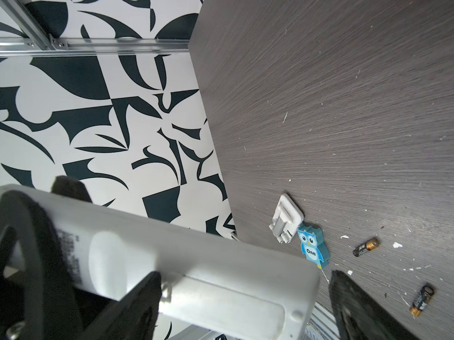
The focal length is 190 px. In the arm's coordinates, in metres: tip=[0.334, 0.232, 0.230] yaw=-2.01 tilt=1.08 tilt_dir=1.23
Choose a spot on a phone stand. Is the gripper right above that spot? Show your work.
Phone stand: at (286, 217)
Spot straight below the gripper: (244, 280)
Gap right in the picture ≈ -0.166 m, ignoring height (the point only appears right of the landing spot because of the viewpoint)
Gap up in the picture ≈ -0.188 m, ignoring height (the point only appears above the landing spot because of the viewpoint)
Picture right, in the arm's axes = (cos(yaw), sin(yaw)) = (cos(-2.01), sin(-2.01)) = (-0.425, -0.905)
Picture up, in the arm's axes = (-sin(yaw), cos(yaw)) = (0.905, -0.425)
Move = gap right · picture right + gap up · picture up = -0.166 · (-0.425, -0.905) + (-0.188) · (0.905, -0.425) = (-0.100, 0.230) m
Goal = tip + move = (0.334, 0.232) + (-0.100, 0.230) = (0.234, 0.462) m
Distance to move = √((-0.100)² + 0.230²) = 0.251 m
Lined up (within 0.02 m)? 0.251 ≥ 0.02, so no
